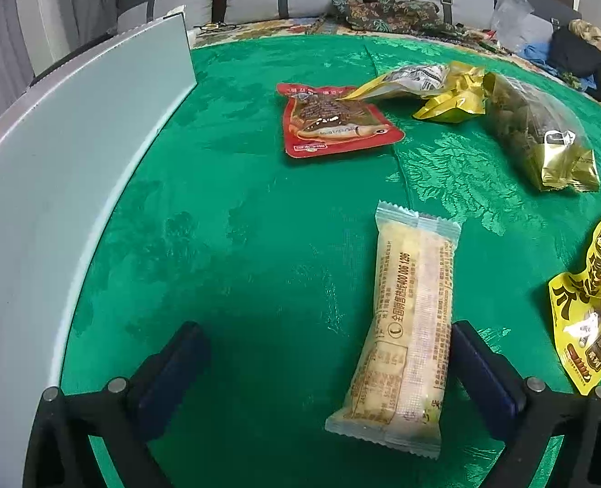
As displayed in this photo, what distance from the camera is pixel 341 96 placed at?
0.709 feet

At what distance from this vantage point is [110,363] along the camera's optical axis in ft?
0.354

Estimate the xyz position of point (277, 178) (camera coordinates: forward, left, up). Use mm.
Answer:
(169, 14, 40)

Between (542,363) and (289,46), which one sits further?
(289,46)

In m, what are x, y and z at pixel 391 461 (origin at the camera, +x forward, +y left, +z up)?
(0.078, -0.032, -0.082)

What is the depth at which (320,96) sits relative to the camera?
21.2 cm

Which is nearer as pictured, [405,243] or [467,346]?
[467,346]

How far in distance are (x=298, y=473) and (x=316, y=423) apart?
0.022m

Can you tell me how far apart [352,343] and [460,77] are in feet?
0.821

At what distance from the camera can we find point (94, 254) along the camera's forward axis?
148mm

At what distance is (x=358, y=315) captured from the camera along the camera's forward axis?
115 millimetres

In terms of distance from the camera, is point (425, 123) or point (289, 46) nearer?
point (425, 123)

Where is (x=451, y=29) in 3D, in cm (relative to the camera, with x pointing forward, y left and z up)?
(62.4, -47.8, 71.2)

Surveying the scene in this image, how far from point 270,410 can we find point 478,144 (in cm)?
22.9

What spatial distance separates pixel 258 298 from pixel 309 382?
4.4 centimetres

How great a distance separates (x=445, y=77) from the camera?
0.194m

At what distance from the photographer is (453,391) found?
0.090 meters

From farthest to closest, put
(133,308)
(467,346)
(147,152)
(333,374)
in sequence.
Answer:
(147,152), (133,308), (333,374), (467,346)

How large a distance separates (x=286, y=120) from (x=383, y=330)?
160 mm

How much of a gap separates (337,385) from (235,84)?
303 millimetres

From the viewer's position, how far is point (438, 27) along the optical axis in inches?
24.53

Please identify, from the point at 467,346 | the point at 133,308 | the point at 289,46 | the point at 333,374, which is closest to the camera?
the point at 467,346

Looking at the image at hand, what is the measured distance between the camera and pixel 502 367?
63 mm
